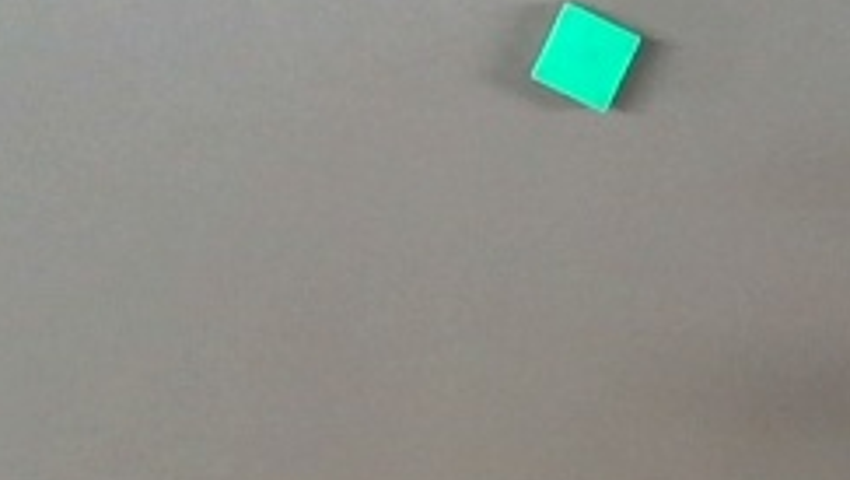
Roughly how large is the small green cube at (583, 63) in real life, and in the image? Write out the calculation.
Real size ≈ 3.7 cm
Endpoints: (567, 97), (606, 19)
Size in the image = √((606 − 567)² + (97 − 19)²) = 87 px
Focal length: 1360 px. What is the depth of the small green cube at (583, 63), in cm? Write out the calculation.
Distance from the camera = focal length × real size / size in the image = 1360 × 3.7 / 87 = 57.8 cm
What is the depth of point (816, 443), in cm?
63.6
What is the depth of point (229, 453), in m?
0.655
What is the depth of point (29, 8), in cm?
60.8
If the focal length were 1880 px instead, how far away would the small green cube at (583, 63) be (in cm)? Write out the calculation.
Distance from the camera = focal length × real size / size in the image = 1880 × 3.7 / 87 = 80.0 cm
